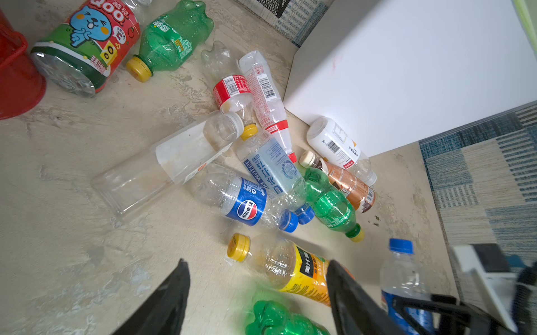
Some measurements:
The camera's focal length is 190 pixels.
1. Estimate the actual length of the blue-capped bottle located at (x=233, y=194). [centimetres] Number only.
16.1
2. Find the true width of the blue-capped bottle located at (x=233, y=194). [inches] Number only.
2.0
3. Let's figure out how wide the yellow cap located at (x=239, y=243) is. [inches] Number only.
1.1
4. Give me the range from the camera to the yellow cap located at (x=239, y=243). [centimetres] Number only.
23.4
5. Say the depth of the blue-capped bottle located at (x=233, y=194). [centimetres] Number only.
23.4
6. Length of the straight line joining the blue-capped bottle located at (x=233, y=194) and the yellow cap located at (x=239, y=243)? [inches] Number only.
2.3
